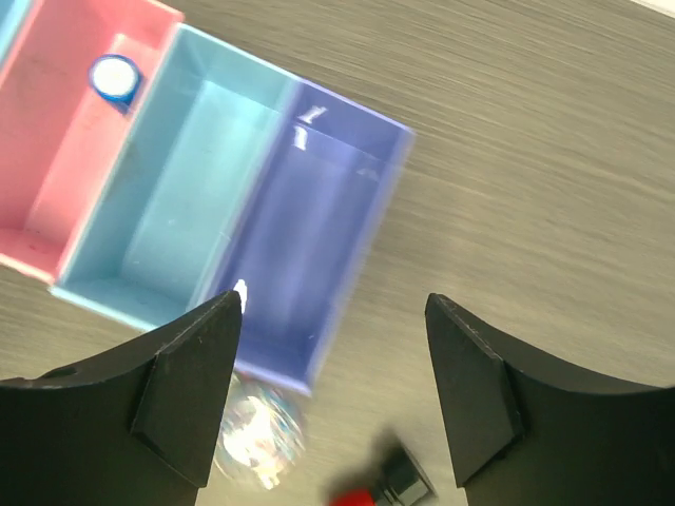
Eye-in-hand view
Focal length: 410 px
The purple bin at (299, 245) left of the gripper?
yep

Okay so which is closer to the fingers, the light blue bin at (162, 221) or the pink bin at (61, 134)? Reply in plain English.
the light blue bin

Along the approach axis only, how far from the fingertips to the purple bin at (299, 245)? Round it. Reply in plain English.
Still 5 inches.

